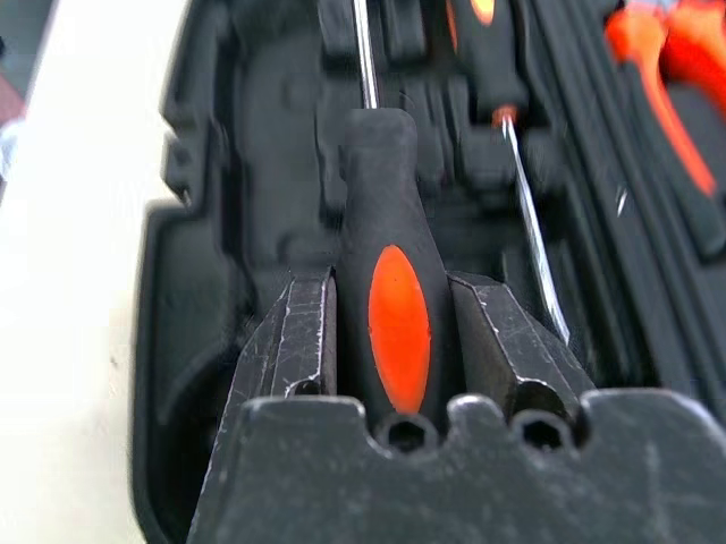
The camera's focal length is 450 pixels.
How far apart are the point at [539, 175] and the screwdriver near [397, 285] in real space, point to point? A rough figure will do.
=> The distance is about 89 millimeters.
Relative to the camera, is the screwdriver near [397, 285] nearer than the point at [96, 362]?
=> Yes
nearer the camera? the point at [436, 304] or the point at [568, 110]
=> Looks like the point at [436, 304].
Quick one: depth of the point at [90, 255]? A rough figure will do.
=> It's 169 millimeters away.
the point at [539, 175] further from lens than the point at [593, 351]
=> Yes
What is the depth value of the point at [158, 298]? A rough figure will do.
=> 131 millimeters or so.
